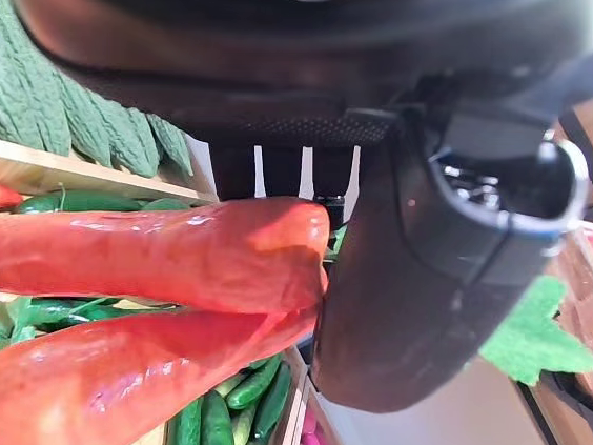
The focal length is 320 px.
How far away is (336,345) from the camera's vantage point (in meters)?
0.080

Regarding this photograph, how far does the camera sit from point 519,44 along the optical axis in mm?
47

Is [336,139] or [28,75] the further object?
[28,75]

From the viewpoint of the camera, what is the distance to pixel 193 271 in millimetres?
92

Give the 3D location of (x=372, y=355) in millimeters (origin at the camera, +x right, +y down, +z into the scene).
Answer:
(18, 32, 76)

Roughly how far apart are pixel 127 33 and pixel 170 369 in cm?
9.0

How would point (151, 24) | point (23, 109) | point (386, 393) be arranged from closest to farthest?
1. point (151, 24)
2. point (386, 393)
3. point (23, 109)

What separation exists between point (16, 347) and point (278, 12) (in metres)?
0.114

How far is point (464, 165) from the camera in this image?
2.31 inches

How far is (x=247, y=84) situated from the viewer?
56 millimetres

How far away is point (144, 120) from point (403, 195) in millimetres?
555

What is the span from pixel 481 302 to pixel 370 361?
0.098ft

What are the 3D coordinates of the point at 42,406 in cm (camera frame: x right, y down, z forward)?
(-6.8, 4.9, 8.6)

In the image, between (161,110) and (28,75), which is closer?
(161,110)

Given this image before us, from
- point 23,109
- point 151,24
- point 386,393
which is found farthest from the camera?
point 23,109

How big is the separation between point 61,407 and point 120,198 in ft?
1.045

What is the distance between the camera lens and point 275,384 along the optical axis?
0.520 metres

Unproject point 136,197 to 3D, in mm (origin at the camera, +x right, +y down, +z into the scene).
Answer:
(-192, -30, 389)

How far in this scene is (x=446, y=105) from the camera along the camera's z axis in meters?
0.055

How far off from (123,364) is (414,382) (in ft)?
0.268

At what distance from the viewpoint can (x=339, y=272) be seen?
76mm

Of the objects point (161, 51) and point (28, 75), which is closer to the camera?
point (161, 51)

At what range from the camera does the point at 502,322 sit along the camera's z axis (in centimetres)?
6.4
